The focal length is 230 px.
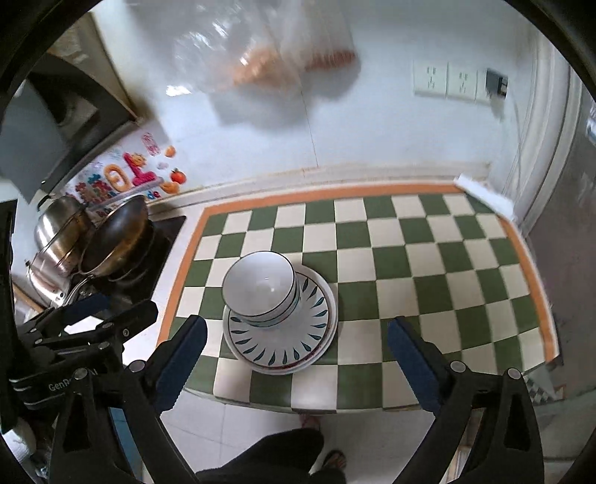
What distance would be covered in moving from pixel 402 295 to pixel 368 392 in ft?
0.604

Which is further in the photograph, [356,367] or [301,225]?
[301,225]

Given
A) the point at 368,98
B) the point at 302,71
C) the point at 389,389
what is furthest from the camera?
the point at 368,98

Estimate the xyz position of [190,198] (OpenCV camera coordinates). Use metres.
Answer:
(-0.350, -0.180, 0.696)

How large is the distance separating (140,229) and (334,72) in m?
0.600

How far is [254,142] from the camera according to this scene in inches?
21.26

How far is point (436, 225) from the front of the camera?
1.489 ft

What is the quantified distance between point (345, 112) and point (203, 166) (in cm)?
42.2

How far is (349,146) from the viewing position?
52.7 cm

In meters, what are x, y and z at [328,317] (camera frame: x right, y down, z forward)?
(0.050, 0.102, 0.350)

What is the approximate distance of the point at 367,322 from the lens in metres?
0.373

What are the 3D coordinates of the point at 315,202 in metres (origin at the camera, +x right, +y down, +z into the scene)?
(0.048, -0.126, 0.578)

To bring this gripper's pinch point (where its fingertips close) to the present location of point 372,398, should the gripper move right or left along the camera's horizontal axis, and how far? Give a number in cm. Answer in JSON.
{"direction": "right", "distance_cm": 11.8}

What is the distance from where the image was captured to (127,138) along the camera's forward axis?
501 mm

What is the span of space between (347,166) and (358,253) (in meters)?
0.254

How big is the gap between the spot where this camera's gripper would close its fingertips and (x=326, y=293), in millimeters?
257

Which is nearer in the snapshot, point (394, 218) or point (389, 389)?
point (389, 389)

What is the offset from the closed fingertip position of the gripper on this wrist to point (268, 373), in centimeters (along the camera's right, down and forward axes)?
(-4.4, 15.3, 19.5)

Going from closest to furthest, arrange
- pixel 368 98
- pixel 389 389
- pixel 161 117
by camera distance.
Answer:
pixel 389 389 < pixel 368 98 < pixel 161 117

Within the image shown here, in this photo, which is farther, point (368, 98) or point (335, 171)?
point (335, 171)

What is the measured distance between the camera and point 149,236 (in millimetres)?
565

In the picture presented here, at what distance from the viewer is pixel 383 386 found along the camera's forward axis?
301mm

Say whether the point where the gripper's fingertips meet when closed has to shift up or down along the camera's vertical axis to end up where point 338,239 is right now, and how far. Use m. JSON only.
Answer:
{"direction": "up", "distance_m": 0.065}

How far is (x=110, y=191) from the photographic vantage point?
68.5cm

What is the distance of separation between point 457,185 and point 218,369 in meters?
0.721

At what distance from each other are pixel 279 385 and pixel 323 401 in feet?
0.256

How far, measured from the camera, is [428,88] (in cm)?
35.7
